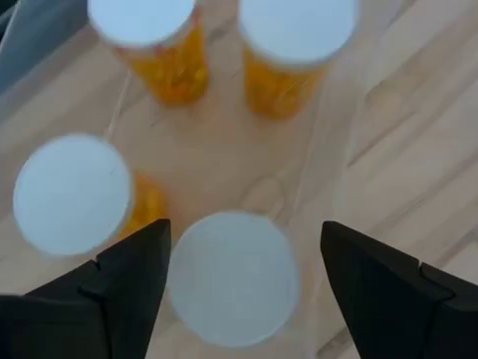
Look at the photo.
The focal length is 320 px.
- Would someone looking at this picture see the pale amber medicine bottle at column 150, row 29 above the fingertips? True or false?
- True.
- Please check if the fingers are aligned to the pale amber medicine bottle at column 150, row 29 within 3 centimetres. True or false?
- False.
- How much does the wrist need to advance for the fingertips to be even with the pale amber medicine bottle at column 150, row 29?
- Approx. 0.041 metres.
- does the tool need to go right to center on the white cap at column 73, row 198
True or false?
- False.
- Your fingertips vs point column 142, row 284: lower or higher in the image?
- Higher.
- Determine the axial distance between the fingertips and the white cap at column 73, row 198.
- Approx. 0.010 metres.
